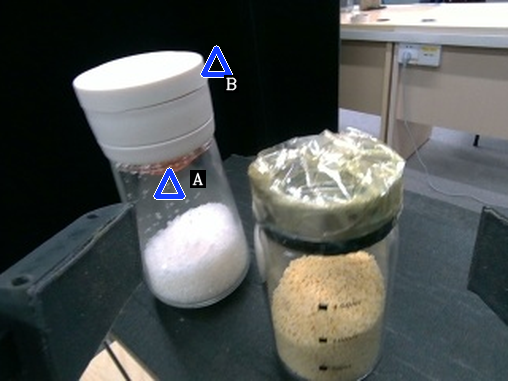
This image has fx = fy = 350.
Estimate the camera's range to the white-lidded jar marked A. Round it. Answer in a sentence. The white-lidded jar marked A sits about 0.16 meters away.
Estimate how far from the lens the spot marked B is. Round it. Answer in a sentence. The spot marked B sits about 1.19 meters away.
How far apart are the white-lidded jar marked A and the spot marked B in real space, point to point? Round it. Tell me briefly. Approximately 1.12 meters.
